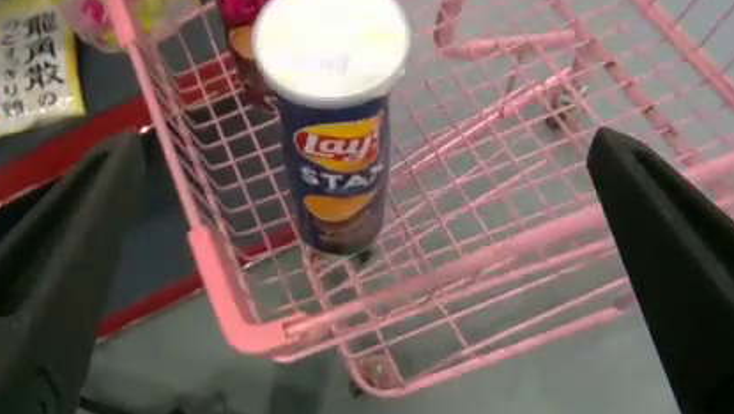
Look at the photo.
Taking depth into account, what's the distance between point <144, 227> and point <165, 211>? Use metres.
Looks like 0.047 metres.
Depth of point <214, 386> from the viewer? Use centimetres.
101.2 centimetres or so.
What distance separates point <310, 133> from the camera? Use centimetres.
It's 26.4 centimetres away.
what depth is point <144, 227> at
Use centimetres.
Estimated at 99.5 centimetres.
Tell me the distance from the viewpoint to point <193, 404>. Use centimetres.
It's 100.9 centimetres away.
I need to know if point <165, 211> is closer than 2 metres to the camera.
yes
